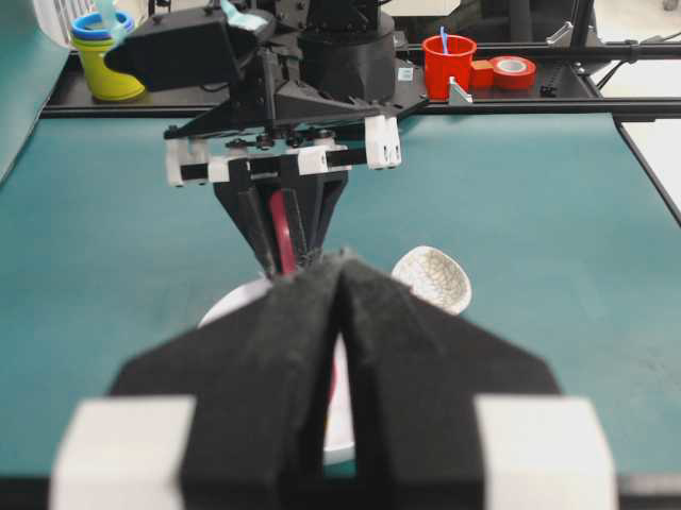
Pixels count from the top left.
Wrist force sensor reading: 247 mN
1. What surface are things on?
They are on a table with a teal-green top.
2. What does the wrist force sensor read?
The wrist force sensor reads 247 mN.
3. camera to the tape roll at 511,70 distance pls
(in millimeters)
936 millimeters
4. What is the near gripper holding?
I can't tell; its fingers block the view.
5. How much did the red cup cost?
I can't tell the red cup's price from a photo.
